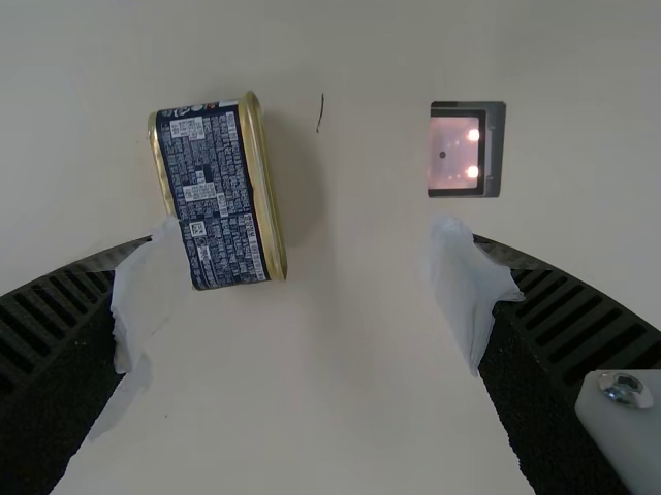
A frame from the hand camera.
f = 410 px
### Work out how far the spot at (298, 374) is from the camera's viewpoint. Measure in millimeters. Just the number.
282

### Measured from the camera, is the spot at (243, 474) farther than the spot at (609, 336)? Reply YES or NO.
YES

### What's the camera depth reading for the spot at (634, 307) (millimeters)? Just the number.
308

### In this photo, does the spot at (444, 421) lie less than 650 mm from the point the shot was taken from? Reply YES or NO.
YES

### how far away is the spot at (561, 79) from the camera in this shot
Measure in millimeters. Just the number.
263

